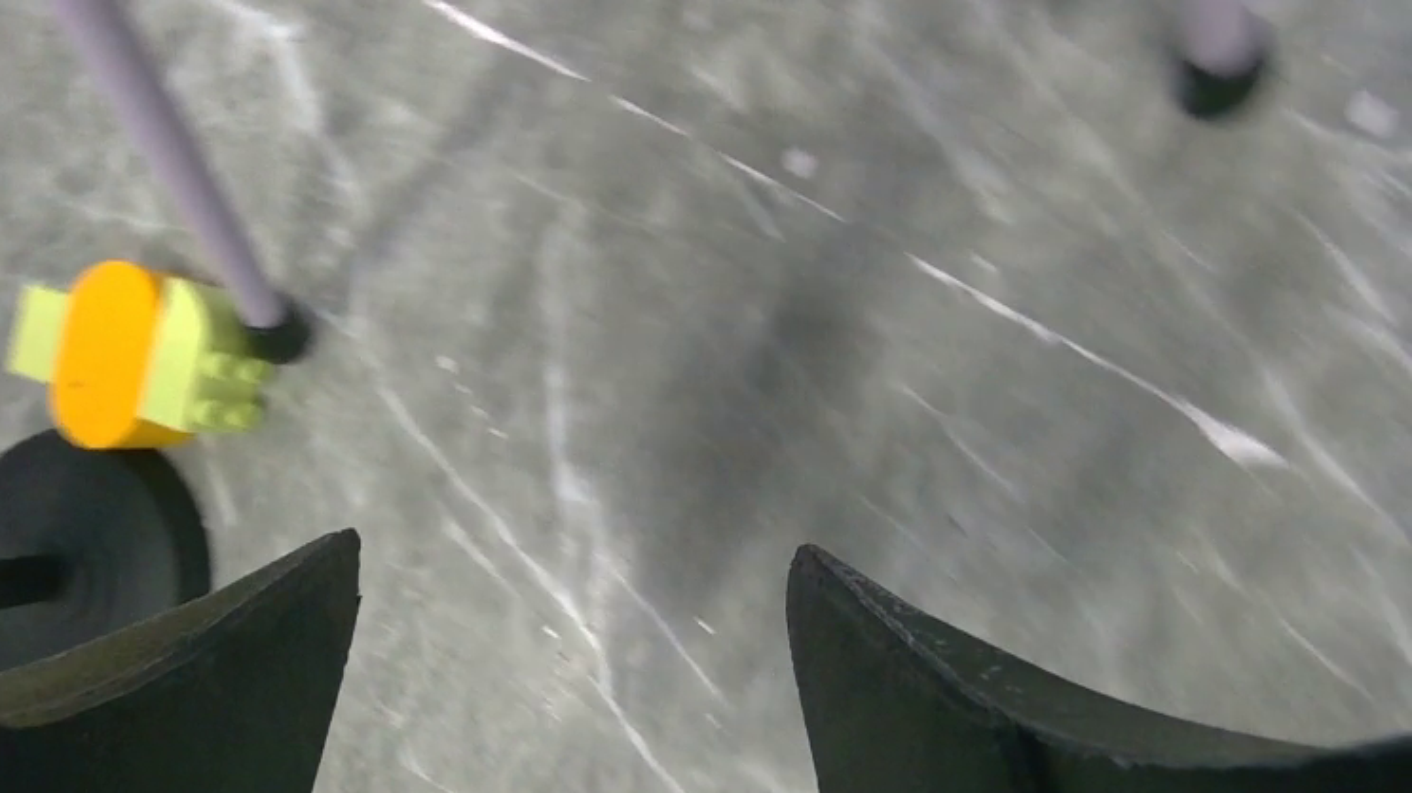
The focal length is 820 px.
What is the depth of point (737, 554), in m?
0.251
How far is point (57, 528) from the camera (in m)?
0.296
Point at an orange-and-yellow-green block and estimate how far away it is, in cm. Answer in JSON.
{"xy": [135, 346], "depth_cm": 26.8}
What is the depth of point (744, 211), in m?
0.249
